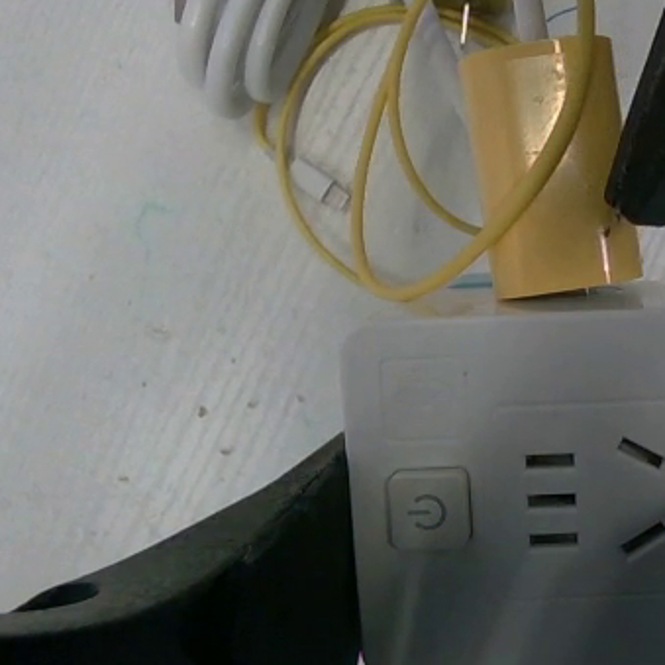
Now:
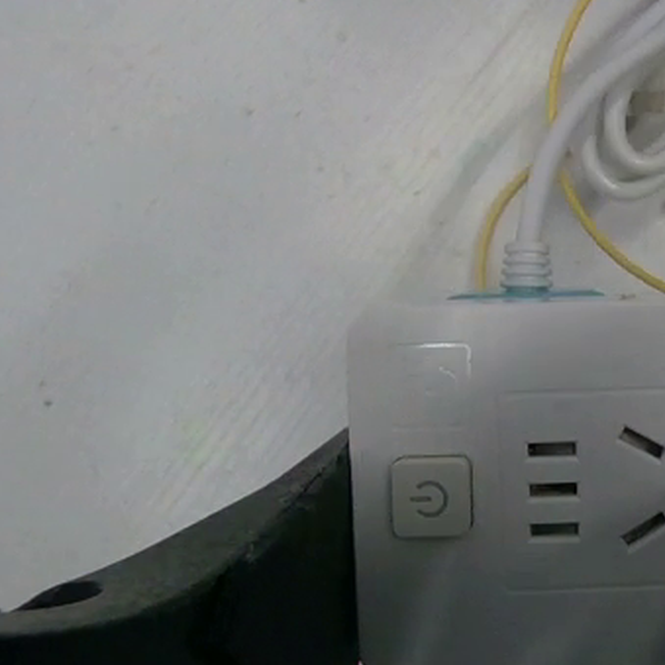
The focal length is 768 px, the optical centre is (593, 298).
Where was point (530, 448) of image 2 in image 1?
moved
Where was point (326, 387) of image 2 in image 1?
[47, 503]
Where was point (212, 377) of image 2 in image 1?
out of view
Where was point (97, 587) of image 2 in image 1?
on the gripper
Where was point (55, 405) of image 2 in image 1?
out of view
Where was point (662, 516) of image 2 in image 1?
moved
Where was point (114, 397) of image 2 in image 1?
out of view
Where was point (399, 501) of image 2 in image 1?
moved
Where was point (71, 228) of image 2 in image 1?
out of view
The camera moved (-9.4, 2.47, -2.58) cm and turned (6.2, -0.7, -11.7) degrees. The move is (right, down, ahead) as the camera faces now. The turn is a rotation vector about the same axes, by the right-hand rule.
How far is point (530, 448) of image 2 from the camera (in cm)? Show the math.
Same point in image 1: it moved, so can't triangulate
Estimated depth ≈ 11.8 cm
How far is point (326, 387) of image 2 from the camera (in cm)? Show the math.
Same point in image 1: (47, 503)
Lens distortion: too large to triangulate
Estimated depth ≈ 26.9 cm
